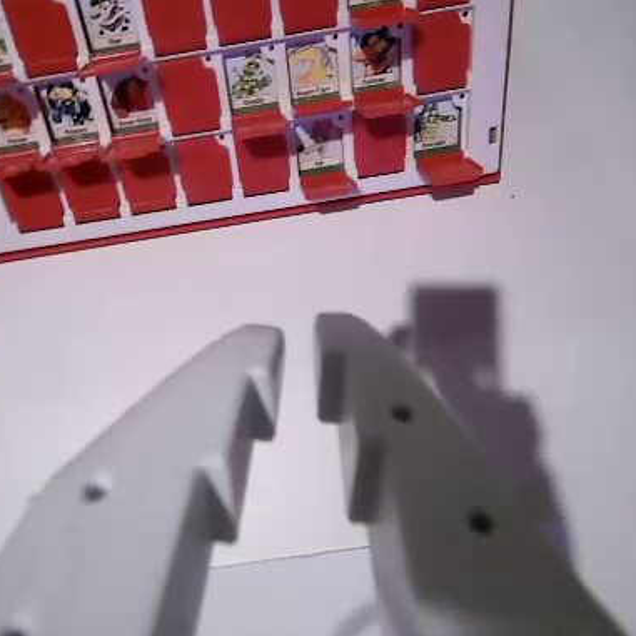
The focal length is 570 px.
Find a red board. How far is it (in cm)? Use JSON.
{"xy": [42, 32], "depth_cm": 27.1}
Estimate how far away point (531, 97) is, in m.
0.337
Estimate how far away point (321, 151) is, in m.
0.308
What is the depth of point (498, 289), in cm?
31.1
